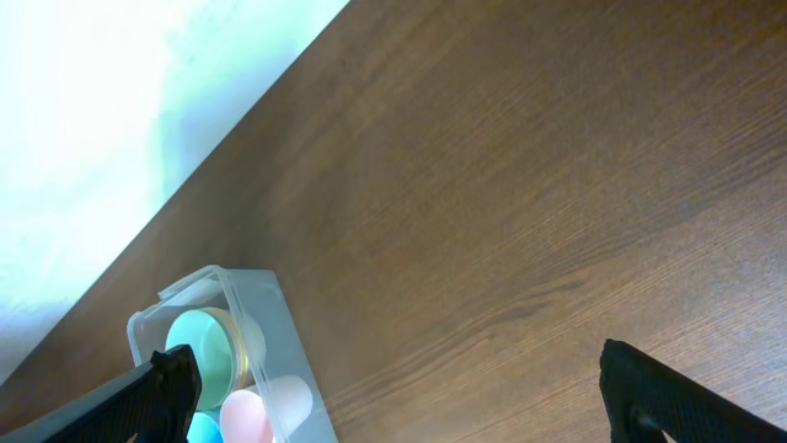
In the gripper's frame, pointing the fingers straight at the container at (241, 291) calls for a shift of 170 millimetres left and 189 millimetres down.
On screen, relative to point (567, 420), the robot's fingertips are higher.
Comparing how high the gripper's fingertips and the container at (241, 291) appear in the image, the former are lower.
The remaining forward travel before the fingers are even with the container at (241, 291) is 304 millimetres.
